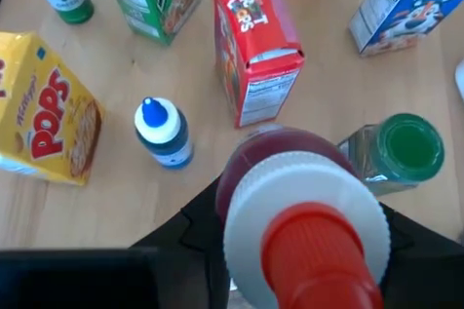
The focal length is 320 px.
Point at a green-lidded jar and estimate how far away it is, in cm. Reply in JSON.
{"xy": [406, 151], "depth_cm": 19.6}
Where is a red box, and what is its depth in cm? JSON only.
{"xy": [253, 45], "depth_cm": 18.6}
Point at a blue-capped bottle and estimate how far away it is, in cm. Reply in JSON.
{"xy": [163, 133], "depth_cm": 20.2}
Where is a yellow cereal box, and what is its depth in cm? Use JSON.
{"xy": [19, 104], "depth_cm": 18.1}
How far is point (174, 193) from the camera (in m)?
0.281
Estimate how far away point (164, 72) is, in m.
0.314
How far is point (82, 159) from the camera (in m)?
0.262
